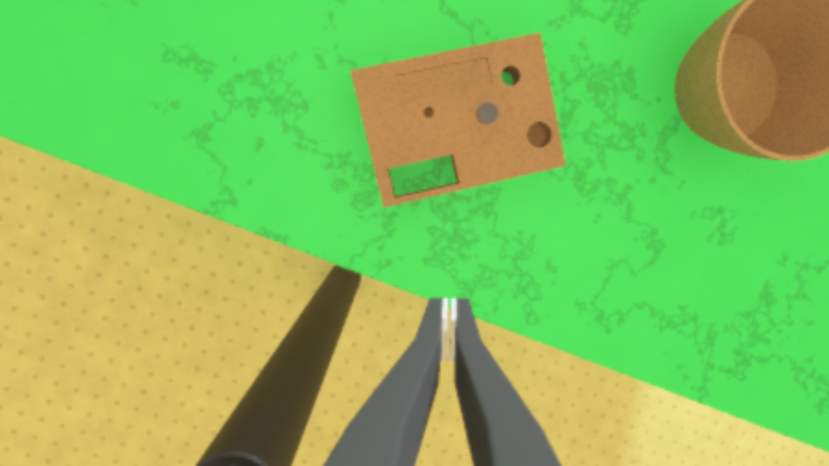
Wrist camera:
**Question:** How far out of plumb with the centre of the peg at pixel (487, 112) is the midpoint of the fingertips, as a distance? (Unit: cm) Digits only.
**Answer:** 11.2

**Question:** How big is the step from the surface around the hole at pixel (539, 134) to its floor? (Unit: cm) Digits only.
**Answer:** 2.2

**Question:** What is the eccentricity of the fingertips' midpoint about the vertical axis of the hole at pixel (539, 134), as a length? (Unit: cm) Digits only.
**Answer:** 13.7

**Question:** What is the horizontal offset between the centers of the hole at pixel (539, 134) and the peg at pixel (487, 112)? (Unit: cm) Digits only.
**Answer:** 5.5

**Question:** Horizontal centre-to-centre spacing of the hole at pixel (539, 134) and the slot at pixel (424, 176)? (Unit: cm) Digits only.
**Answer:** 11.8

